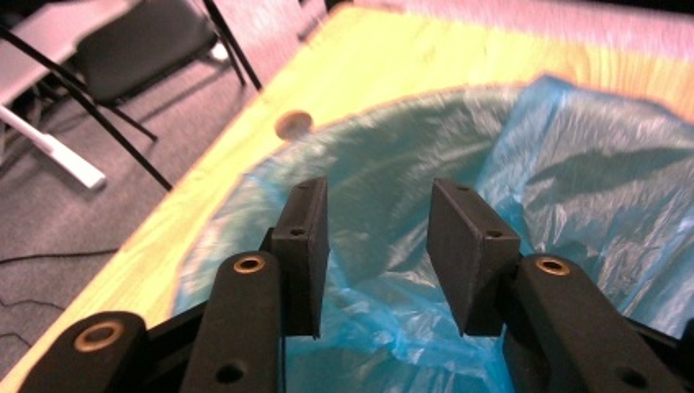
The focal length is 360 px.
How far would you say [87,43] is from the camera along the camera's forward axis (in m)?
1.02

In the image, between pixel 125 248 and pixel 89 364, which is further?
pixel 125 248

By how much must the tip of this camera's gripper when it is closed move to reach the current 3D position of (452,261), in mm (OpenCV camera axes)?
(16, 8, -27)

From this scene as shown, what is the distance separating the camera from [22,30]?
1289 millimetres

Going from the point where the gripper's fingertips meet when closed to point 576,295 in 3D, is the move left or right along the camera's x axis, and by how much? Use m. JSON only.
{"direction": "right", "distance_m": 0.029}

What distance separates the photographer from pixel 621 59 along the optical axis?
15.84 inches

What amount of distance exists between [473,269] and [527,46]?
0.46 m

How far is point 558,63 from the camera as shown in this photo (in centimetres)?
41.8

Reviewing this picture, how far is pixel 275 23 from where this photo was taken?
165.3 centimetres

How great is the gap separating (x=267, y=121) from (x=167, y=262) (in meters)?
0.21

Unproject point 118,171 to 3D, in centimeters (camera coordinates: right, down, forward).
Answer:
(-87.9, -10.0, 136.0)

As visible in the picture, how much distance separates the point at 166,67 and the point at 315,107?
65.8cm

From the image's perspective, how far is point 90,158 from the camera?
56.50 inches

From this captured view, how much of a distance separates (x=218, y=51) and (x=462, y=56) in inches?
55.58

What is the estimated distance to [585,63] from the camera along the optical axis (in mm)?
410

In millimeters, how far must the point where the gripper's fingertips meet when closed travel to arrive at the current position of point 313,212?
33

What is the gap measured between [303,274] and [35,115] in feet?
6.86

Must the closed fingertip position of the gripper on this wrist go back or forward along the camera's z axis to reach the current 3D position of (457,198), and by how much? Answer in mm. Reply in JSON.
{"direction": "back", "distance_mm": 26}

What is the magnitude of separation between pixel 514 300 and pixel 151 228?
0.43 metres

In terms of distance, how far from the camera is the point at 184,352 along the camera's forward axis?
0.208 feet

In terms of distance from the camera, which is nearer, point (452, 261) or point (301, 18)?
point (452, 261)

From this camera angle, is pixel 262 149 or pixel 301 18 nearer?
pixel 262 149

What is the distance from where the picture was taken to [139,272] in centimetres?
38.3

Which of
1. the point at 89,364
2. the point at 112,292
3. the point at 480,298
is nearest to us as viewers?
the point at 89,364

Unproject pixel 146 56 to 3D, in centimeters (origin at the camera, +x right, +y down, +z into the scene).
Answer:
(-52.6, -36.9, 92.5)

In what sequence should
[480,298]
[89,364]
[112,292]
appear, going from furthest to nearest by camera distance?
[112,292]
[480,298]
[89,364]

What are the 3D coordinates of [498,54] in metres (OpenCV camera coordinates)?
(0.190, -0.178, 0.443)
